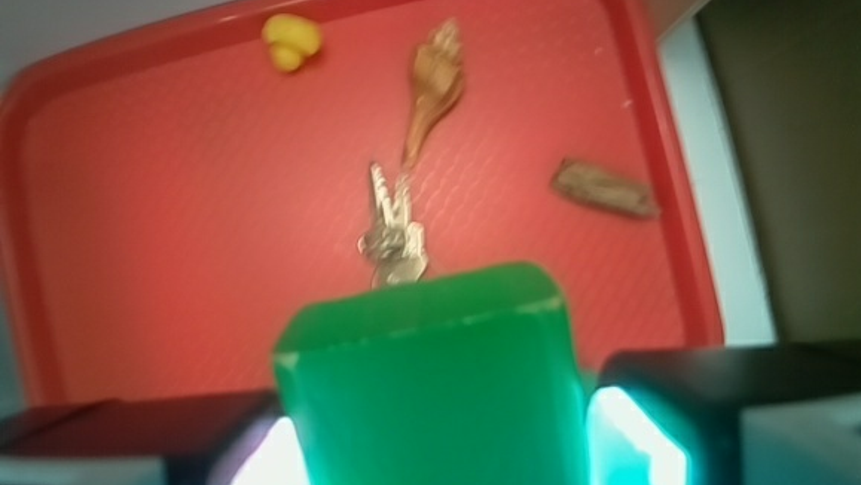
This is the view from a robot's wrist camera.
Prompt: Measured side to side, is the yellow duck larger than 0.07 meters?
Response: Nope

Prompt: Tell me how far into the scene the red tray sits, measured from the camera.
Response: About 0.296 meters from the camera.

